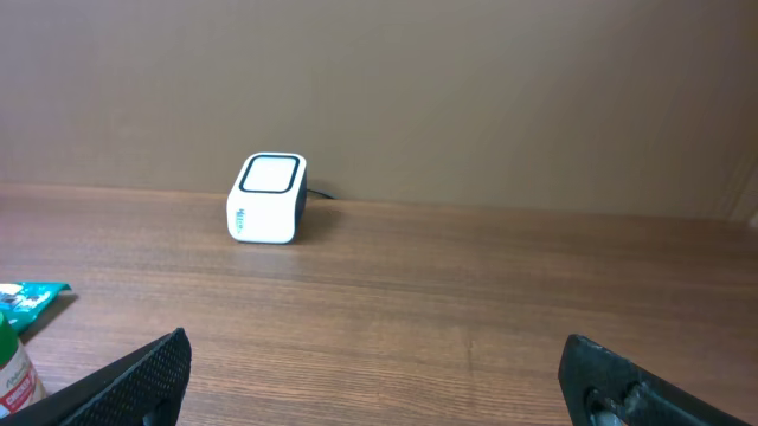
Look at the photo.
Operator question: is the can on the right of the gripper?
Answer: No.
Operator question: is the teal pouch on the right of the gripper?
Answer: No.
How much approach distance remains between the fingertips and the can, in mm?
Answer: 101mm.
